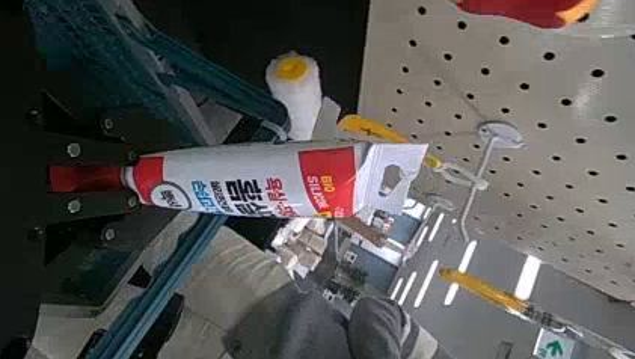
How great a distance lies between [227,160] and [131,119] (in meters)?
0.04

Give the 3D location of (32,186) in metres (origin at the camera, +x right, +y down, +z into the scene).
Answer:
(-0.061, 0.001, 0.071)

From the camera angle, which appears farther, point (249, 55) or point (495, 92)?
point (249, 55)

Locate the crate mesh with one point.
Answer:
[104,44]

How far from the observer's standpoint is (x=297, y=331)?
633 millimetres

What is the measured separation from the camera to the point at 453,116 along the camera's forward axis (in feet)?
0.97

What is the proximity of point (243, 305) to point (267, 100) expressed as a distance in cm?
56.5

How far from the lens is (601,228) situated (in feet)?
1.03

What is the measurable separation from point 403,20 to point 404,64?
40 millimetres

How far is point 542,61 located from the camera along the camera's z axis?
0.686 feet

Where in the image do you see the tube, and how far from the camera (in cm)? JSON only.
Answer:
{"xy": [255, 180], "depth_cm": 9.5}

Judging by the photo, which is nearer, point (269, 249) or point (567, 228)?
point (567, 228)

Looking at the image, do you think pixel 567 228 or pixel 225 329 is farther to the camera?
pixel 225 329

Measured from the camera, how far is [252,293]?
0.68 metres

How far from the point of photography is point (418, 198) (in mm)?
467

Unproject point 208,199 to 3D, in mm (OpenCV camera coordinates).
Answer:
(-34, 6, 104)

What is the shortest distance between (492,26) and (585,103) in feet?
0.27

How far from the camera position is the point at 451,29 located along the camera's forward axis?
225 millimetres

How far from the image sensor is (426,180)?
1.362ft
